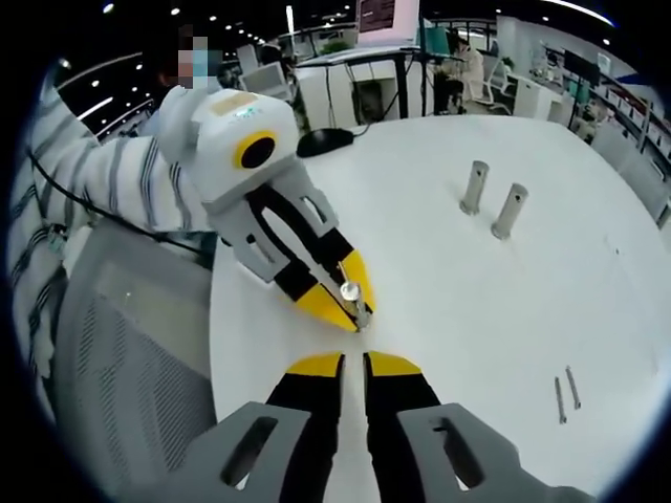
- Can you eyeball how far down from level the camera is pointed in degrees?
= 51
